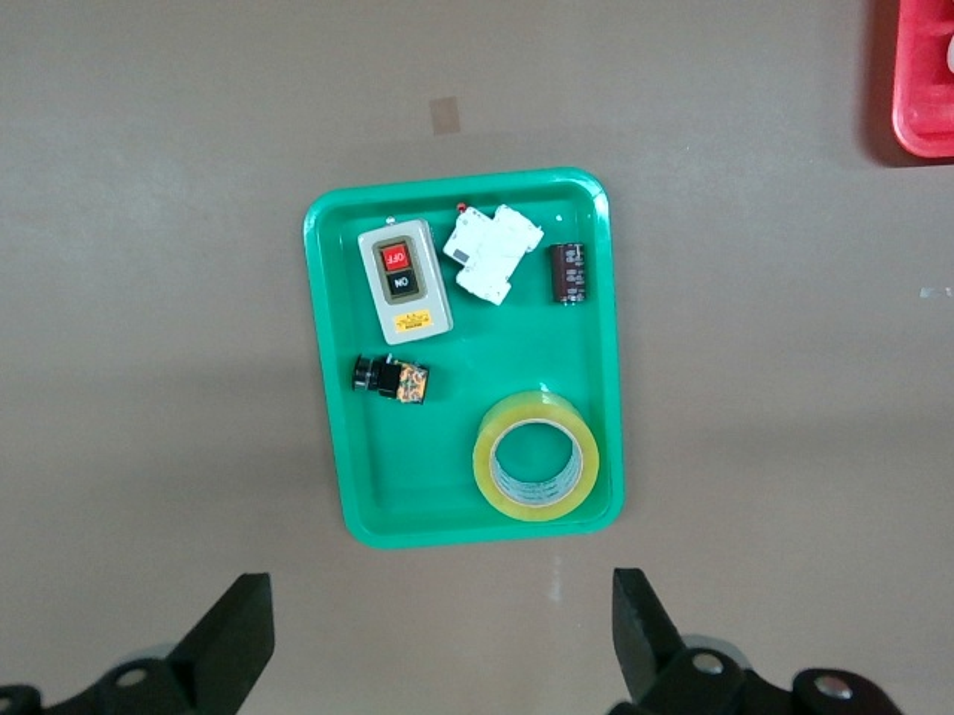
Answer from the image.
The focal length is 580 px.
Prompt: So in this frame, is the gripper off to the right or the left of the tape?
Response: left

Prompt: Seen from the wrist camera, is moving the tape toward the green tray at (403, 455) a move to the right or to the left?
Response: left

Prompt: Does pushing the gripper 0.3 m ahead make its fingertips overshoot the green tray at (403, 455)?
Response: no

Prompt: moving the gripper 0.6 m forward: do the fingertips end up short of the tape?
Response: no

